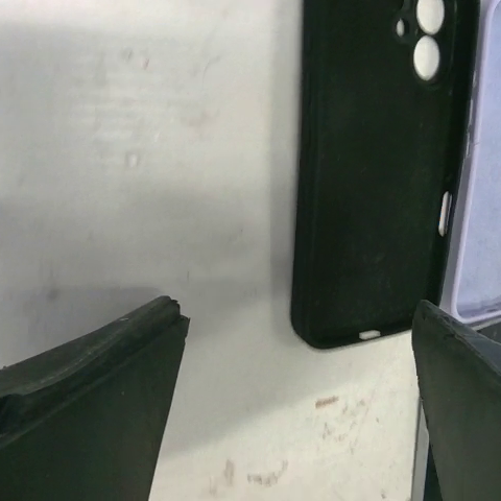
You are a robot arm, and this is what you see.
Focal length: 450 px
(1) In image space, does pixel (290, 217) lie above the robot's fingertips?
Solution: Yes
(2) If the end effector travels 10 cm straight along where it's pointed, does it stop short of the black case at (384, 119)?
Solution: No
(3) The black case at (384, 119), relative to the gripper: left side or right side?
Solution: Right
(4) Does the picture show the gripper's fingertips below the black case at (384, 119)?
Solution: Yes
